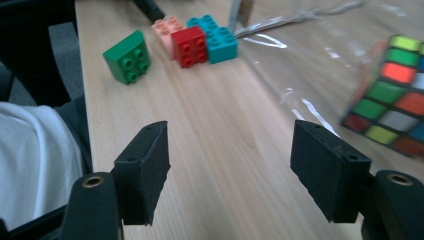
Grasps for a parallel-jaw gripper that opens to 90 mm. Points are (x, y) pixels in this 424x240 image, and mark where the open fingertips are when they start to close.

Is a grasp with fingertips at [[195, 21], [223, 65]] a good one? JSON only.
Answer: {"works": true}

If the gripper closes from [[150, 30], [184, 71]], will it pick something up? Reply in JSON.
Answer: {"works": true}

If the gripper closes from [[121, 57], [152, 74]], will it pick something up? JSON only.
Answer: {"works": true}

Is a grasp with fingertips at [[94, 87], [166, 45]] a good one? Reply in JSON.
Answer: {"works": true}

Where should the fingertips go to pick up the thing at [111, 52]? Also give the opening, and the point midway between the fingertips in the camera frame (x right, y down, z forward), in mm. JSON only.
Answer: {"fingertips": [[107, 80], [158, 52]], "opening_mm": 60, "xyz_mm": [-80, -57, 225]}

